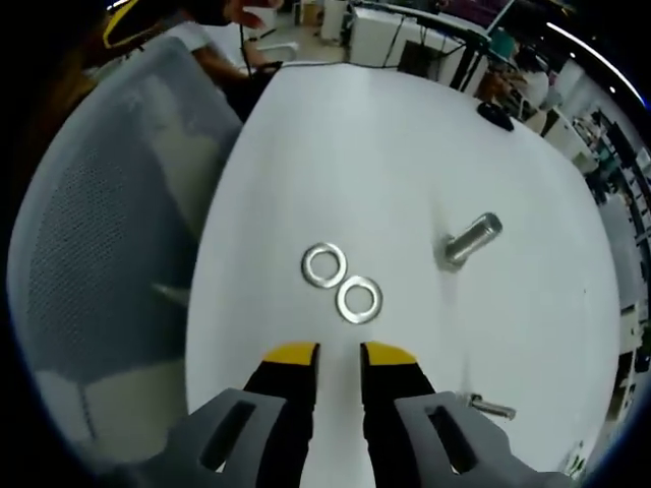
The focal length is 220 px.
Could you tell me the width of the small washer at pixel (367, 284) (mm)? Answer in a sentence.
In reality, the small washer at pixel (367, 284) is 35 mm wide.

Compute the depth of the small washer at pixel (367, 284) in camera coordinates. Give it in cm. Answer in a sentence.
The estimated depth of the small washer at pixel (367, 284) from the camera is 16.0 cm.

